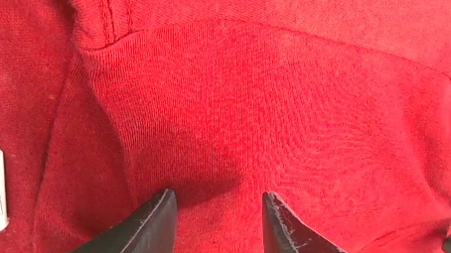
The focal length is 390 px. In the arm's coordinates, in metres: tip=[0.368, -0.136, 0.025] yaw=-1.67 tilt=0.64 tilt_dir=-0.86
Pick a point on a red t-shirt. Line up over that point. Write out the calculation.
Red t-shirt: pixel (335, 52)
Where the gripper would land: (212, 191)
Gap right in the picture ≈ 0.057 m
Gap up in the picture ≈ 0.049 m
Picture right, in the arm's axes = (cos(yaw), sin(yaw)) = (cos(-1.67), sin(-1.67)) = (-0.099, -0.995)
Picture up, in the arm's axes = (-sin(yaw), cos(yaw)) = (0.995, -0.099)
Move = gap right × picture right + gap up × picture up = 0.057 × (-0.099, -0.995) + 0.049 × (0.995, -0.099) = (0.043, -0.062) m
Goal = tip + move = (0.368, -0.136) + (0.043, -0.062) = (0.411, -0.198) m
Distance to move = √(0.043² + (-0.062)²) = 0.075 m
Lined up already (within 0.02 m)? 0.075 ≥ 0.02, so no
